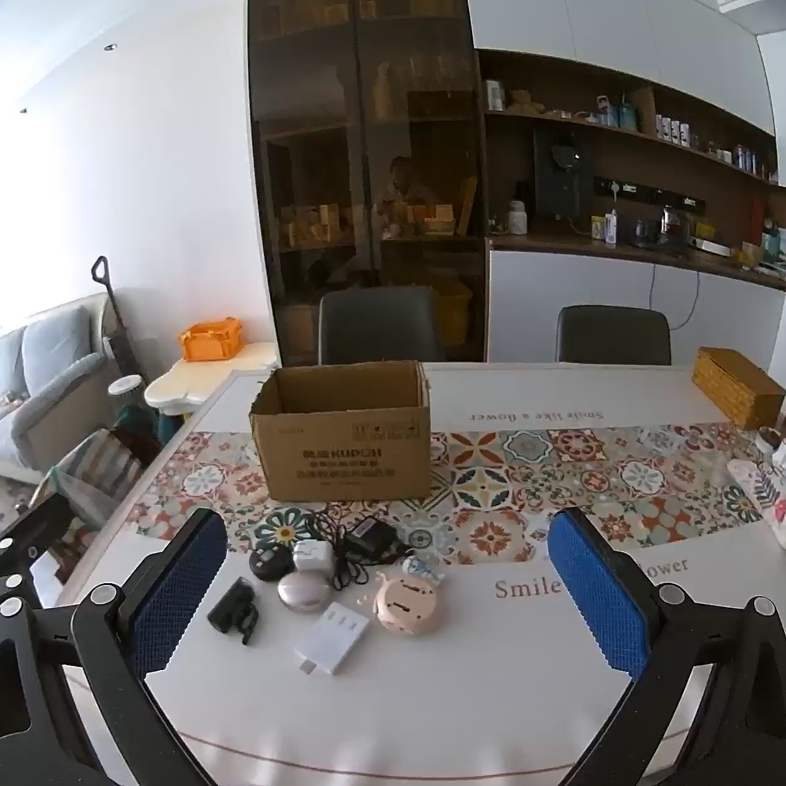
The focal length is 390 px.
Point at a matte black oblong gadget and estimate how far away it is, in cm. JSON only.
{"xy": [232, 609], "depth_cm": 36.4}
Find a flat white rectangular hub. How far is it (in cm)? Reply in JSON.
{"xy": [331, 645], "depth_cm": 33.6}
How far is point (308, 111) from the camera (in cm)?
111.5
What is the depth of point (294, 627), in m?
0.369
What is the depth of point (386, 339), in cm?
122.9
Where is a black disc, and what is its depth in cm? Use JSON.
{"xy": [268, 563], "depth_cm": 42.2}
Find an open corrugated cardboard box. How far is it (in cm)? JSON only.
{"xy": [343, 449], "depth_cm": 49.3}
